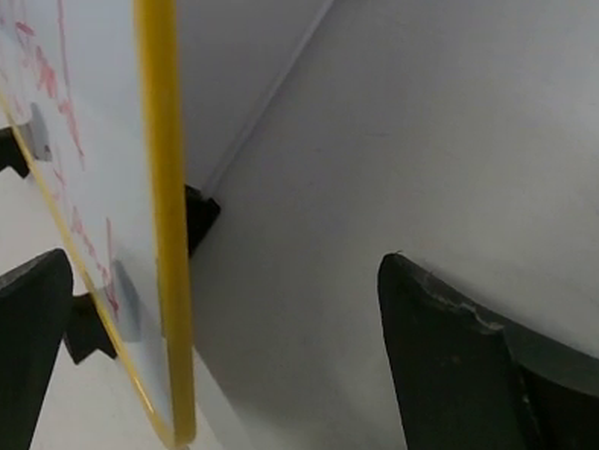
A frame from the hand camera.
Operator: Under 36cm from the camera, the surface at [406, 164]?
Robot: yes
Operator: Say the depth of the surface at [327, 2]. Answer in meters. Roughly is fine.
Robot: 0.21m
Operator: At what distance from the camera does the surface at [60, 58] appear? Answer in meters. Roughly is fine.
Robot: 0.14m
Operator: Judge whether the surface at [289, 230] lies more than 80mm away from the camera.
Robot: yes
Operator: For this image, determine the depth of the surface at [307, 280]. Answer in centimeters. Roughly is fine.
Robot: 18cm
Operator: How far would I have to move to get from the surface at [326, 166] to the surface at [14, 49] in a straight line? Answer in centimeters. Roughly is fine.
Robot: 13cm
